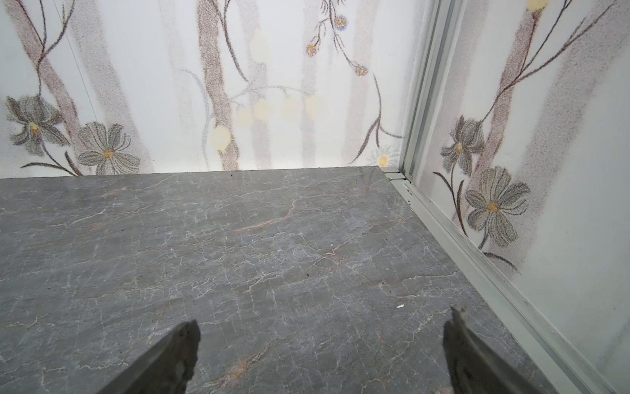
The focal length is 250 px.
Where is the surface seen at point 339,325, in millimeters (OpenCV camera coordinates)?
(23, 111, 231)

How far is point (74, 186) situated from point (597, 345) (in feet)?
2.330

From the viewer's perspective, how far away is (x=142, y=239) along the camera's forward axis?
31.2 centimetres

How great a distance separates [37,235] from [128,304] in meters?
0.189

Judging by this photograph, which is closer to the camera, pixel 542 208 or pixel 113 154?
pixel 542 208

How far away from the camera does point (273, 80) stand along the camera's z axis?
0.454 meters

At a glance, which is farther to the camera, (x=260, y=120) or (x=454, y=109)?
(x=260, y=120)

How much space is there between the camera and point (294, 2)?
407 mm

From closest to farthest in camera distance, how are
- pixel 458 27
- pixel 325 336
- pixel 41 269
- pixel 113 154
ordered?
pixel 325 336
pixel 41 269
pixel 458 27
pixel 113 154

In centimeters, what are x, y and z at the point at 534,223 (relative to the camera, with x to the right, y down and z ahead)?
(26.6, 3.1, 30.0)

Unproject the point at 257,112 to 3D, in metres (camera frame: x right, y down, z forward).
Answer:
(-0.109, -0.152, 0.474)

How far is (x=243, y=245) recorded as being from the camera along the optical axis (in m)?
0.312

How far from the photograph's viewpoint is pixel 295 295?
0.836 feet

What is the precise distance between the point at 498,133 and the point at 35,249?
23.62 inches

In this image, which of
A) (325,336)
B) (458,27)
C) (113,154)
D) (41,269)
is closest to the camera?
(325,336)

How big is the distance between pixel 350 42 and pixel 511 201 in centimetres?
35.2

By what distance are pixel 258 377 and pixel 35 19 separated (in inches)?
21.88

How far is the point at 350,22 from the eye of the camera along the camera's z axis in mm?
431

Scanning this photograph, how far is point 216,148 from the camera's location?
490mm

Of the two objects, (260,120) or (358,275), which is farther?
(260,120)

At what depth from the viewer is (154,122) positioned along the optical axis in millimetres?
454

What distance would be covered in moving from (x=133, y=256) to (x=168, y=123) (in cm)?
26.1

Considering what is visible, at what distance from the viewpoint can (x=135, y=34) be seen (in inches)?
15.51
